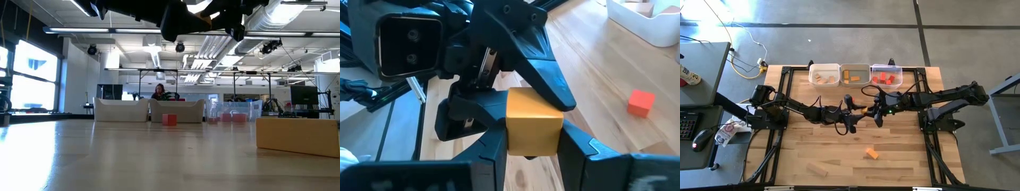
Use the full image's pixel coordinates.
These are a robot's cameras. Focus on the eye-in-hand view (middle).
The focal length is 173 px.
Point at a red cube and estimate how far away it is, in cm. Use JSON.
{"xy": [640, 102], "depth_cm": 27.0}
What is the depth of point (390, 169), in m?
0.04
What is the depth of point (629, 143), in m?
0.27
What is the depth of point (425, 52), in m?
0.13
